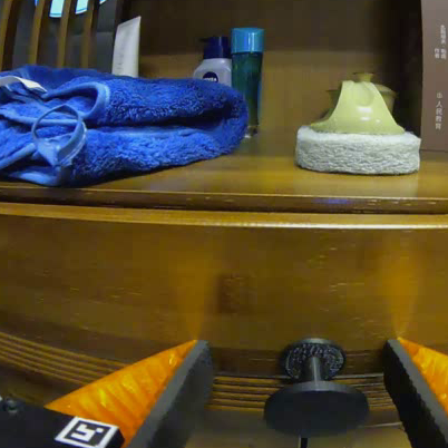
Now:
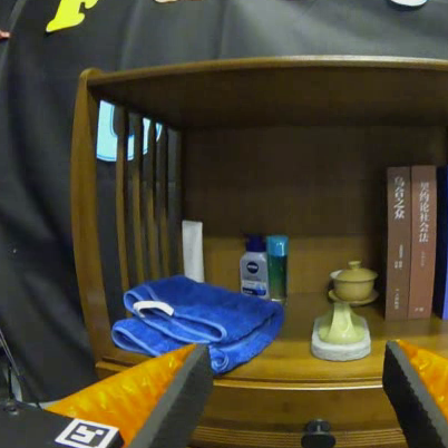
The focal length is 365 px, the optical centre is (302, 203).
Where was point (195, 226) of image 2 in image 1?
[132, 24]
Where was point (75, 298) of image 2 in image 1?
hidden
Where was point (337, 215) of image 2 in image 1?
[336, 24]
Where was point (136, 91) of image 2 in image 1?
out of view
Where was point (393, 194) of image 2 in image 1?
out of view
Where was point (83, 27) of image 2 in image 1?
out of view
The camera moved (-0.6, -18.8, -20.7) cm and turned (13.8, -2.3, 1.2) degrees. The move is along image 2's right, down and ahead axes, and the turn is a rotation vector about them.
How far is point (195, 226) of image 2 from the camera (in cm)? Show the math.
In image 1: (132, 24)
Lens distortion: too large to triangulate
Depth by eye ≈ 60.8 cm
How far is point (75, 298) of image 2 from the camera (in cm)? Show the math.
In image 1: hidden, so can't triangulate
Depth by eye ≈ 100.1 cm
